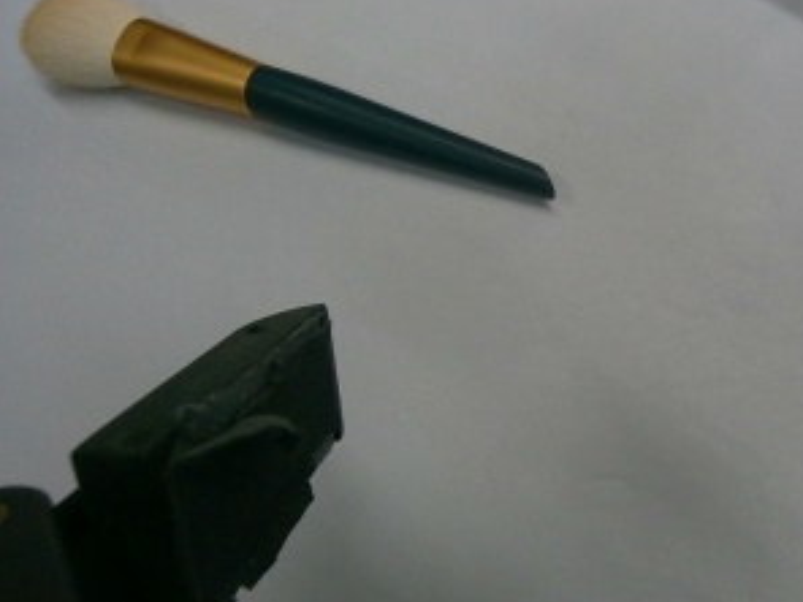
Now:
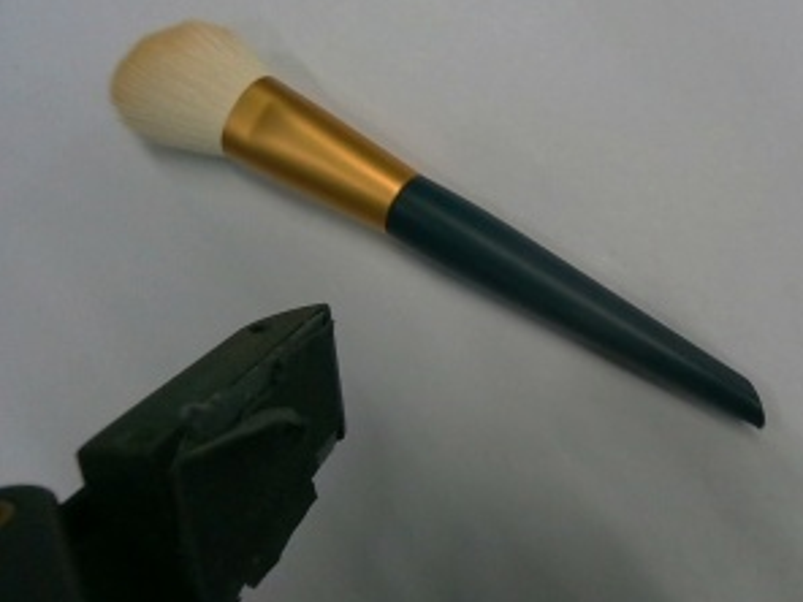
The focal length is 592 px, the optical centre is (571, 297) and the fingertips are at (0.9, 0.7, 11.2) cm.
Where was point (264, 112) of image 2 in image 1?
[142, 39]
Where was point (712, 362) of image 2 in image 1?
[512, 157]
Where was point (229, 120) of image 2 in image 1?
[115, 51]
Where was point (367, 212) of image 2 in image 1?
[229, 96]
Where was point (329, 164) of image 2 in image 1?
[196, 66]
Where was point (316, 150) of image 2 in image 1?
[184, 58]
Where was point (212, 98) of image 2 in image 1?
[101, 32]
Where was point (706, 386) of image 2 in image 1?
[508, 175]
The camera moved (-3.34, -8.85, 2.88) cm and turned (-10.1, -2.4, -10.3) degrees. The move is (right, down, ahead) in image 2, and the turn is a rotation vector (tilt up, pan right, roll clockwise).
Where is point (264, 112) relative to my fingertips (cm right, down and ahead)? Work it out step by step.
In image 1: (142, 39)
Lens distortion: small
Without the rotation = (142, 39) rotated by (10.1, 2.4, 10.3) degrees = (200, -167)
Parallax in y = -167 - 112 = -279 px
Pixels from centre = -167 - 297 = -464 px
Depth = (focal length * move down - pixels from centre * move ahead) / parallax = (592 * (-8.85) - (-464) * 2.88) / (-279) = (-5239.2 - (-1336.32)) / (-279) = -3902.88 / (-279) = 14.0 cm
Right of the camera = (x - centre x) * depth / focal length = (264 - 571) * 14.0 / 592 = -7.3 cm
Down from the camera = (y - centre y) * depth / focal length = (112 - 297) * 14.0 / 592 = -4.4 cm
From the fingertips = (right, down, depth) - fingertips = (-7.3, -4.4, 14.0) - (0.9, 0.7, 11.2) = (-8.2, -5.1, 2.8) cm
Between the fingers? no
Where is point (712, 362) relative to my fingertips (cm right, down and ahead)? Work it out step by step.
In image 1: (512, 157)
Lens distortion: small
Without the rotation = (512, 157) rotated by (10.1, 2.4, 10.3) degrees = (571, 35)
Parallax in y = 35 - 362 = -327 px
Pixels from centre = 35 - 297 = -262 px
Depth = (focal length * move down - pixels from centre * move ahead) / parallax = (592 * (-8.85) - (-262) * 2.88) / (-327) = (-5239.2 - (-754.56)) / (-327) = -4484.64 / (-327) = 13.7 cm
Right of the camera = (x - centre x) * depth / focal length = (712 - 571) * 13.7 / 592 = 3.3 cm
Down from the camera = (y - centre y) * depth / focal length = (362 - 297) * 13.7 / 592 = 1.5 cm
From the fingertips = (right, down, depth) - fingertips = (3.3, 1.5, 13.7) - (0.9, 0.7, 11.2) = (2.4, 0.8, 2.5) cm
Between the fingers? no
